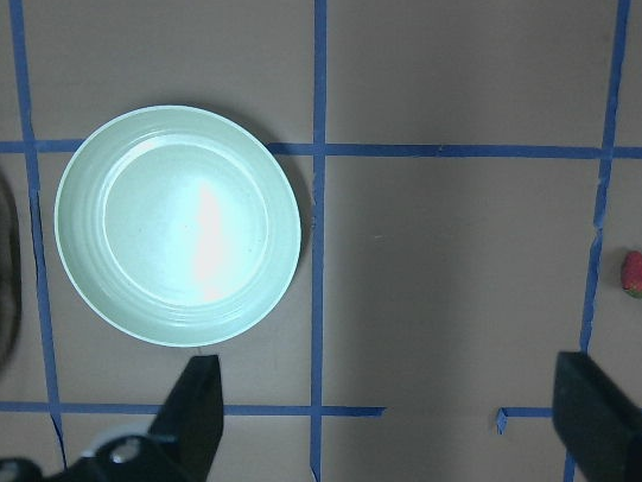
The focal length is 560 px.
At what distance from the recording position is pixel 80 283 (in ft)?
1.516

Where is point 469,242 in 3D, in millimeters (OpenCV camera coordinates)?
(126, 2, 467)

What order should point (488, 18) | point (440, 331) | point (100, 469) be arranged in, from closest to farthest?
1. point (100, 469)
2. point (488, 18)
3. point (440, 331)

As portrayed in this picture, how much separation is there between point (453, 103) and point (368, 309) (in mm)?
187

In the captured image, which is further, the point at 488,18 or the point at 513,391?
the point at 513,391

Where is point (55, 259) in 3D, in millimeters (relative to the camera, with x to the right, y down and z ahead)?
(-226, 16, 484)

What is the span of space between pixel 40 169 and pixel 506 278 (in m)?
0.401

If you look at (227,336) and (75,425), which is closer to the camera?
(227,336)

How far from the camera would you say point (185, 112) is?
0.437 metres

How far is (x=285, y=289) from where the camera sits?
1.495 ft

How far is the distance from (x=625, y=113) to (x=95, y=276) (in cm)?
45.5

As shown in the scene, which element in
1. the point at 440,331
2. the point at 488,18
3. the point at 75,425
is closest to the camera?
the point at 488,18

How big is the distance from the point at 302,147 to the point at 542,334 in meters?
0.266

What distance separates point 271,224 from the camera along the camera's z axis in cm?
46.3

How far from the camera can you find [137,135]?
0.448 meters

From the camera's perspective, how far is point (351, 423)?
0.509m

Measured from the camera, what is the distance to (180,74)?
1.465 ft

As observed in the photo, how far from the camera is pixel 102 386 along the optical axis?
509 millimetres

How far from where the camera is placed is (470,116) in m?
0.444

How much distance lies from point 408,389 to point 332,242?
152 mm

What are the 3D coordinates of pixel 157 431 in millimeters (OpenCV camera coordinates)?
(-32, 38, 112)

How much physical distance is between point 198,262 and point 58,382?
0.174 metres
